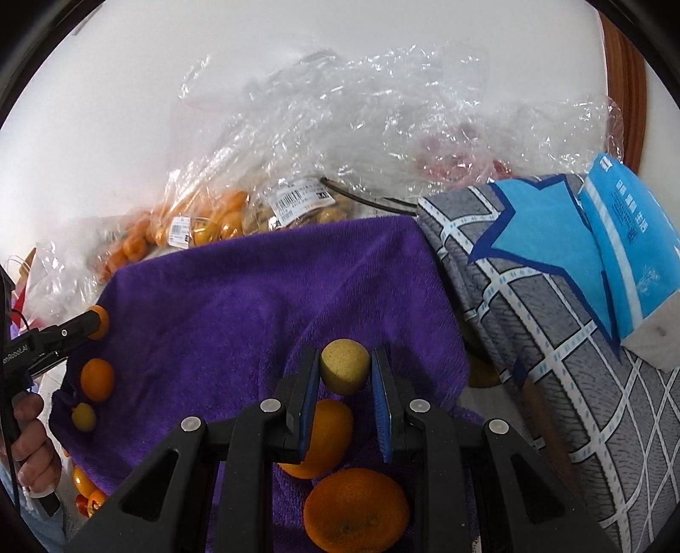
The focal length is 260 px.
Along the viewing direction, how far away is the spot at pixel x=265, y=143?
252 mm
Is the spot at pixel x=261, y=305 more remote from the camera than the spot at pixel x=452, y=191? (yes/no)
Yes
Compare the spot at pixel x=351, y=75 with the blue star @ x=551, y=225: which one is closer to the camera?
The blue star @ x=551, y=225
Is the spot at pixel x=423, y=202 farther from the camera than the spot at pixel x=464, y=136, or is it the other way around?
The spot at pixel x=464, y=136
how far away is the spot at pixel x=507, y=101 from the camera in this shot
216 mm
how far the spot at pixel x=265, y=143 from the blue star @ x=551, y=225
285 mm
I'm wondering how far the spot at pixel x=351, y=75 is from the spot at pixel x=464, y=136.
137 mm
How far are the spot at pixel x=423, y=202 and the spot at pixel x=452, y=191 from each other?
23 mm
